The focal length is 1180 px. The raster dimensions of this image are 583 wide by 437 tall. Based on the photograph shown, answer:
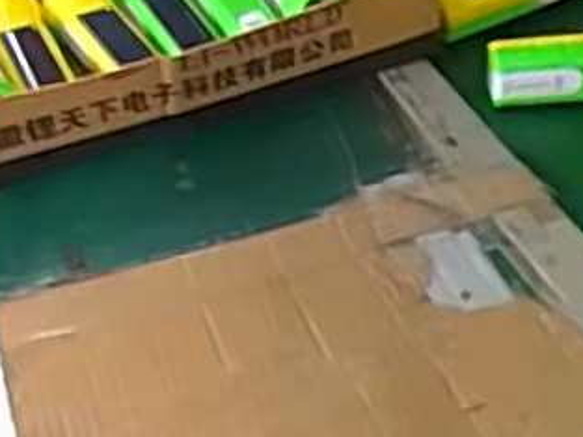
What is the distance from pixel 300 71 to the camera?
2.584 ft

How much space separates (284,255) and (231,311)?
0.167 feet

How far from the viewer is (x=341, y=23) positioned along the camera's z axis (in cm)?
77.9

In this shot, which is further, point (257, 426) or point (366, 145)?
point (366, 145)

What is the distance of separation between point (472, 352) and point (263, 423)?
0.116 m

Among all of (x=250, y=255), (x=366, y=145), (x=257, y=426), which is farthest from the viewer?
(x=366, y=145)

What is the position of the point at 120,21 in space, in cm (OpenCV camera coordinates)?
(-12.7, -14.6, 85.7)

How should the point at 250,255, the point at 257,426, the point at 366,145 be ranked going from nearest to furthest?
the point at 257,426 < the point at 250,255 < the point at 366,145

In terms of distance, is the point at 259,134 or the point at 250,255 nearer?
the point at 250,255

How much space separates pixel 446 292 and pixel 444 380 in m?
0.068

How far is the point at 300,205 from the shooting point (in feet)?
2.355

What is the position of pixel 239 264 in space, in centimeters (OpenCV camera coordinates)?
(-3.0, 2.6, 67.5)

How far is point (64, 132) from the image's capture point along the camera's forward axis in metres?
0.743

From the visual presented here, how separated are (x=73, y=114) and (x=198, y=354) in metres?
0.197

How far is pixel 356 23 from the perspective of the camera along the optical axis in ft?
2.584

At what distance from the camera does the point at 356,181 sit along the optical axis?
2.398 ft

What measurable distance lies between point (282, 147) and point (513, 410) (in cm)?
24.0

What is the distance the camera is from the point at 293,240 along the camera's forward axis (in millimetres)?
688

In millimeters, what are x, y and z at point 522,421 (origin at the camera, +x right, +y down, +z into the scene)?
(112, 98, 587)

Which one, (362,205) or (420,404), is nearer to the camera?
(420,404)

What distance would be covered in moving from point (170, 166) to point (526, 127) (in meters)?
0.245

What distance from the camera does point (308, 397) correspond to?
0.604 m

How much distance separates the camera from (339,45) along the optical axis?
0.784 meters
